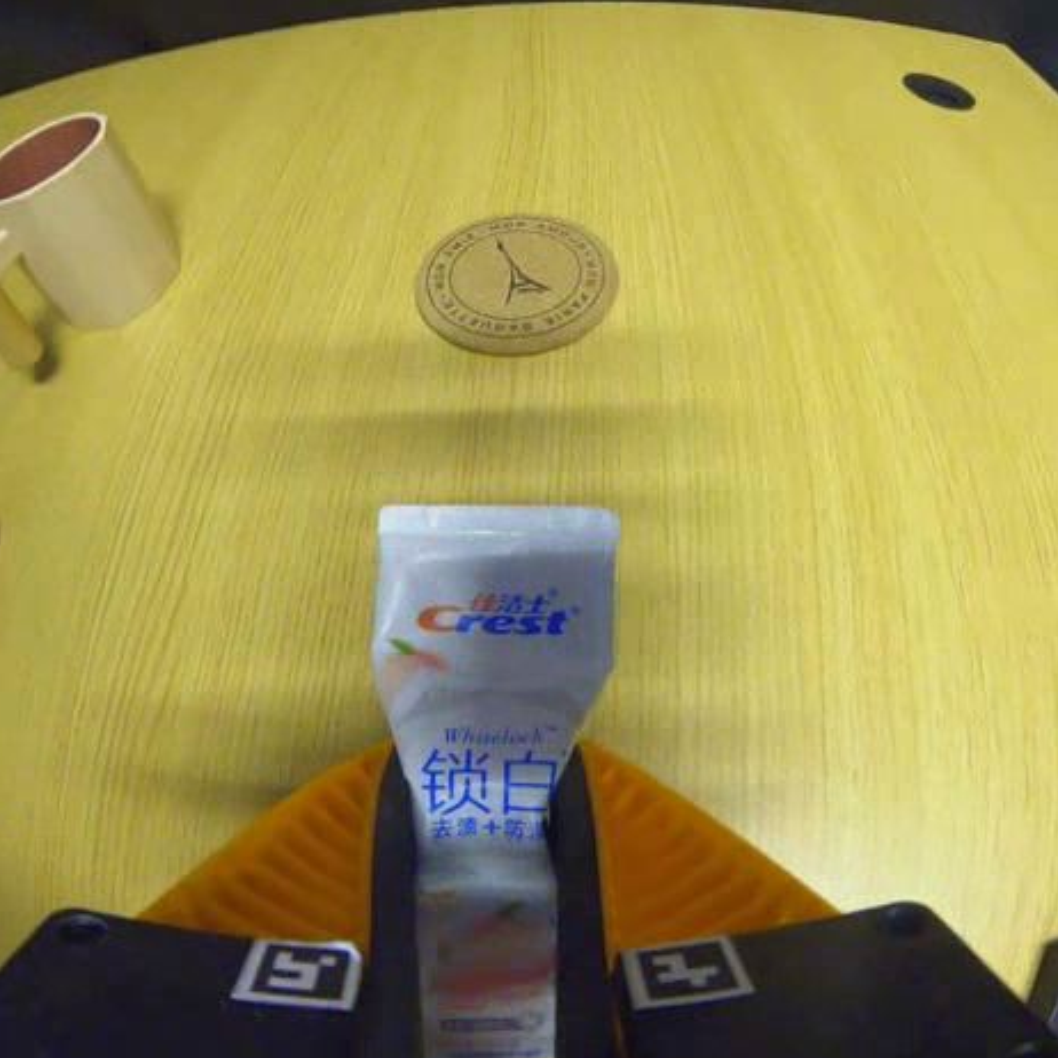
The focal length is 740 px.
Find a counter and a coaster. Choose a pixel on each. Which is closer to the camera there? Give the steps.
Counter: pixel (956, 507), depth ≈ 24.4 cm
Coaster: pixel (516, 285), depth ≈ 33.1 cm
Depths: 24.4 < 33.1
Closer: counter
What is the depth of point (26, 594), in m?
0.272
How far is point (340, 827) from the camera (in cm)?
10.3
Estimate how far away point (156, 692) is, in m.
0.243
